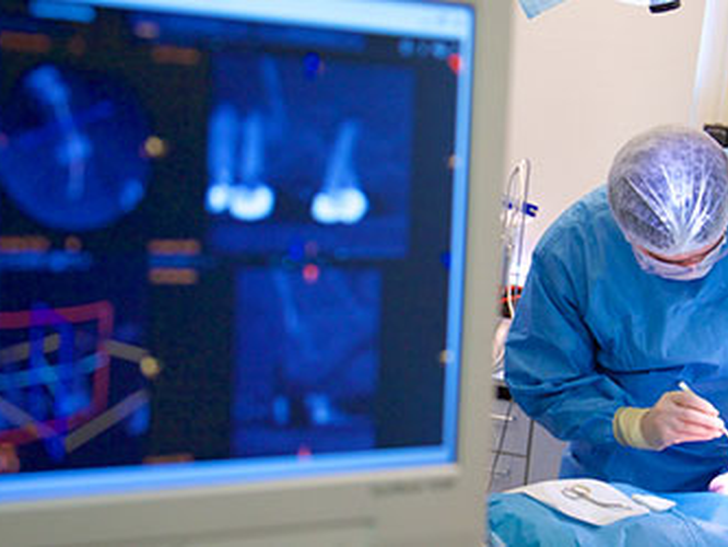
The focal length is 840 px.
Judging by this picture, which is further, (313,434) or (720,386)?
(720,386)

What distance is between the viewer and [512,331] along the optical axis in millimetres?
1715

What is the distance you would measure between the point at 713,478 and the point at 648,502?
42 cm

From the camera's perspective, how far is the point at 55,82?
1.93ft

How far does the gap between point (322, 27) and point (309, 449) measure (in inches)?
12.3

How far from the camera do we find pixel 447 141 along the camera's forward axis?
2.09 ft

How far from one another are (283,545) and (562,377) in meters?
1.07

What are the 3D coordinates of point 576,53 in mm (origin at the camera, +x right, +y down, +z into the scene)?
(807, -839, 3138)

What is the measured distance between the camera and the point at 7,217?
586 millimetres

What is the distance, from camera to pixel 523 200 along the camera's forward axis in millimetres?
3099

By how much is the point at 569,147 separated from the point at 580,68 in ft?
0.99

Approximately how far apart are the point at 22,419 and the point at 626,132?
2984 millimetres

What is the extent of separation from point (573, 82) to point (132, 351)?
283 cm

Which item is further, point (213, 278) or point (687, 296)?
point (687, 296)

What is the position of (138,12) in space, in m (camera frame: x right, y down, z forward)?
(-0.15, -0.18, 0.59)

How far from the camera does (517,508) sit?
4.17 ft

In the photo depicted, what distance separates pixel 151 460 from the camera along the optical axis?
0.63 meters

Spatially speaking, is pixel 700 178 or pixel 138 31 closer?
pixel 138 31

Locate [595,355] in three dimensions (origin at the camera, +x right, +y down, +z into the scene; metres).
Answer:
(0.48, 0.17, 1.69)

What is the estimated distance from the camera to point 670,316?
1555 mm

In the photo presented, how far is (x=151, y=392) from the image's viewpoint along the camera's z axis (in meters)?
0.62
